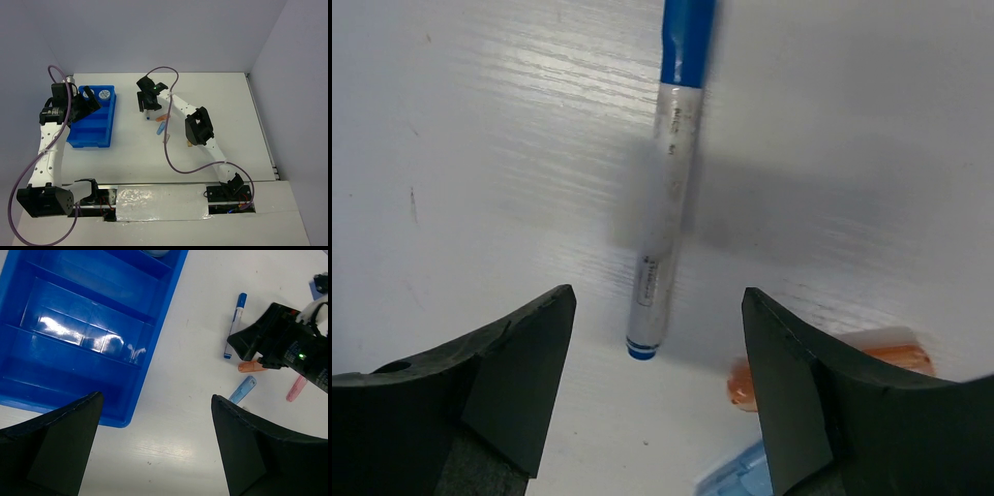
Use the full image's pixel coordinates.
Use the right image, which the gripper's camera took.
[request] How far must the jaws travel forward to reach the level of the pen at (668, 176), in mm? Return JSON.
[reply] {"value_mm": 35}
